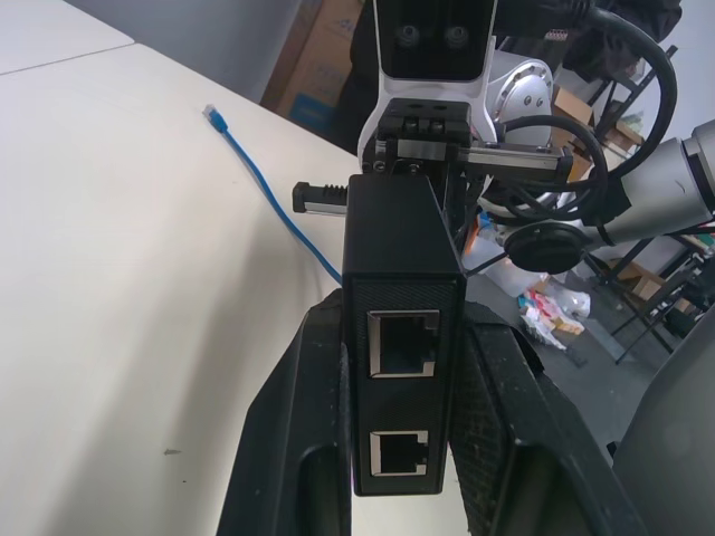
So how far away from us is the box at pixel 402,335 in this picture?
Approx. 7.6 centimetres

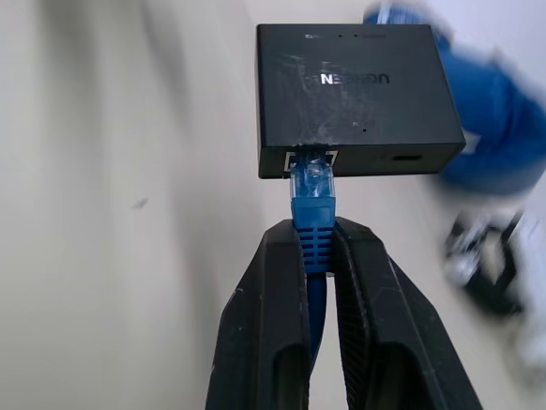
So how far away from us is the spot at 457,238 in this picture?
Approx. 34.6 centimetres

